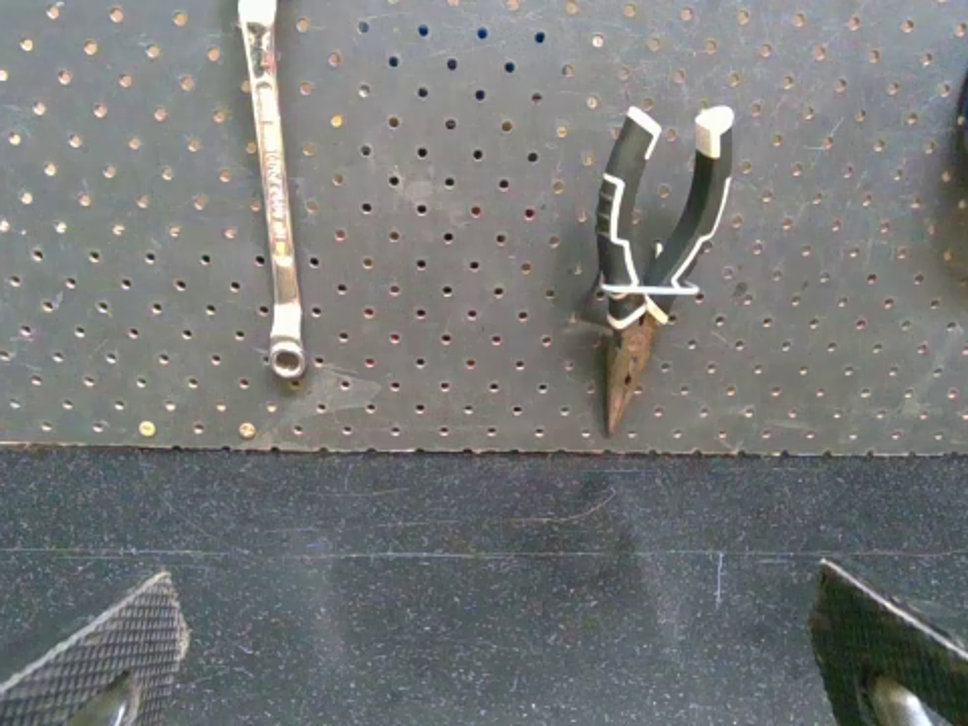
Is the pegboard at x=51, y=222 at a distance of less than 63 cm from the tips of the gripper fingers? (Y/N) Y
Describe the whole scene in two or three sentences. A silver wrench and a pair of needle-nose pliers with black and white handles hang on a dark grey pegboard full of small holes. Below the board is a dark, speckled surface with some scratches. Two textured gripper fingers reach in from the lower corners.
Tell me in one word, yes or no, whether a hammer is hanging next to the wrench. No
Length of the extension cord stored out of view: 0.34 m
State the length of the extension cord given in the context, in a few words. 0.34 m
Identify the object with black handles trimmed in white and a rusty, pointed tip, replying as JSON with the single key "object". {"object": "pliers"}
